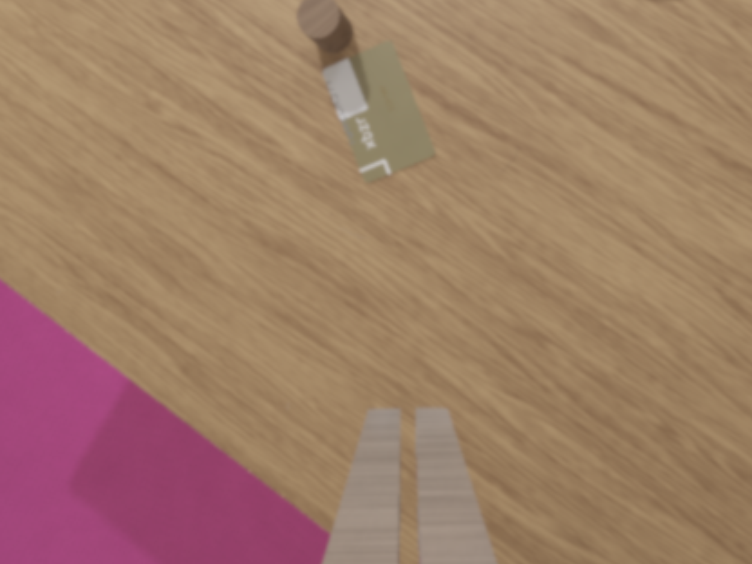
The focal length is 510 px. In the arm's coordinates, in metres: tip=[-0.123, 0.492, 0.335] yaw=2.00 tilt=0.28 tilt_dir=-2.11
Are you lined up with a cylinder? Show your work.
Cylinder: at (324, 22)
Where the gripper would land: (464, 273)
Offset right in the image ~ -0.087 m
Offset up in the image ~ 0.164 m
Image right, in the arm's axes = (cos(yaw), sin(yaw)) = (cos(2.00), sin(2.00)) = (-0.416, 0.909)
Image up, in the arm's axes = (-sin(yaw), cos(yaw)) = (-0.909, -0.416)
Move = offset right * image right + offset up * image up = -0.087 * (-0.416, 0.909) + 0.164 * (-0.909, -0.416) = (-0.113, -0.147) m
New position = tip + move = (-0.123, 0.492) + (-0.113, -0.147) = (-0.236, 0.345) m
Length of the move = sqrt((-0.113)**2 + (-0.147)**2) = 0.185 m
Lined up (within 0.02 m)? 0.185 >= 0.02, so no
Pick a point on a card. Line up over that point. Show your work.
Card: at (378, 111)
Where the gripper would land: (464, 273)
Offset right in the image ~ -0.058 m
Offset up in the image ~ 0.113 m
Image right, in the arm's axes = (cos(yaw), sin(yaw)) = (cos(2.00), sin(2.00)) = (-0.416, 0.909)
Image up, in the arm's axes = (-sin(yaw), cos(yaw)) = (-0.909, -0.416)
Move = offset right * image right + offset up * image up = -0.058 * (-0.416, 0.909) + 0.113 * (-0.909, -0.416) = (-0.079, -0.100) m
New position = tip + move = (-0.123, 0.492) + (-0.079, -0.100) = (-0.202, 0.392) m
Length of the move = sqrt((-0.079)**2 + (-0.100)**2) = 0.127 m
Lined up before moving (within 0.02 m)? 0.127 >= 0.02, so no
